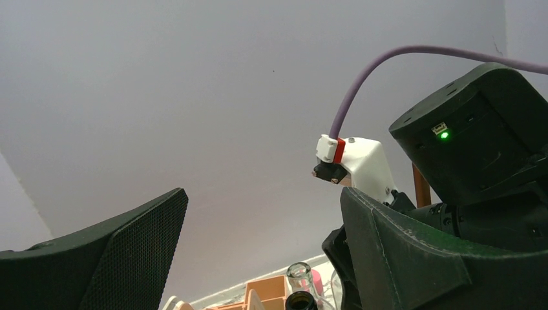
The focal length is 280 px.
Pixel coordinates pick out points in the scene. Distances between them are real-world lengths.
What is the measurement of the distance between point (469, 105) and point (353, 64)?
543 millimetres

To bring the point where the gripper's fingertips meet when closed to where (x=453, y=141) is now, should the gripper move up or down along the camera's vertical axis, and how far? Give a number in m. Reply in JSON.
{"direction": "up", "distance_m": 0.028}

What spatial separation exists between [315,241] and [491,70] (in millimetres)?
662

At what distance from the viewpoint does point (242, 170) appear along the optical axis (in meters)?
0.653

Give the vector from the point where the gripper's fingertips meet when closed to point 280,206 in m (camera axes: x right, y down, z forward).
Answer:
(0.017, 0.102, 0.548)

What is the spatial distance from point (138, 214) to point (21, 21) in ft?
2.081

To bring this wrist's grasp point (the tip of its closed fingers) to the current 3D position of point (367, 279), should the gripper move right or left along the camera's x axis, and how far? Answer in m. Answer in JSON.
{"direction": "right", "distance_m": 0.043}

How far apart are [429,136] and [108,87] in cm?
59.6

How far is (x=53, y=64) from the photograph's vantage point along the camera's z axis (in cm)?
52.7

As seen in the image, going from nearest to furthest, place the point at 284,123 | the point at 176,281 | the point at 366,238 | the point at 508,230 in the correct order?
1. the point at 366,238
2. the point at 508,230
3. the point at 284,123
4. the point at 176,281

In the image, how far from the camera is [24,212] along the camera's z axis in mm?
552

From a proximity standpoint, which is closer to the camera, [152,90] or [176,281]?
[152,90]

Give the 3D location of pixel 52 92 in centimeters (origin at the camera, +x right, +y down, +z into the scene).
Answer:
(-43.6, -12.8, 53.8)

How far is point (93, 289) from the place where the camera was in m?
0.073

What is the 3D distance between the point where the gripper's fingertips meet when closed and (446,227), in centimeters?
12.7

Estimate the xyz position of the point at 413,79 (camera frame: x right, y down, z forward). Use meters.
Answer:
(0.337, -0.194, 0.687)

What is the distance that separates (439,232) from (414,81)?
0.701m

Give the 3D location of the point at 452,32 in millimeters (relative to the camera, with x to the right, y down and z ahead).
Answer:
(432, -309, 680)

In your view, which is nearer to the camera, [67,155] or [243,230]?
[67,155]

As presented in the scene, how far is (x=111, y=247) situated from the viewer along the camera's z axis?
0.263 feet

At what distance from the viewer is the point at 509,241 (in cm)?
15.1

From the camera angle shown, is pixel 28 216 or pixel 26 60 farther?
pixel 28 216

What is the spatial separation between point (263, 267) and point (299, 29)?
1.918 ft

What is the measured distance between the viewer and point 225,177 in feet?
2.131

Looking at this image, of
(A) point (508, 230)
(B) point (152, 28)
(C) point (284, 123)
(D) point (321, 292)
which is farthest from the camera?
(C) point (284, 123)

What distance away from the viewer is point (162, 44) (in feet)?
1.820

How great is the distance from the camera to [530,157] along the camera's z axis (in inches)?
5.61
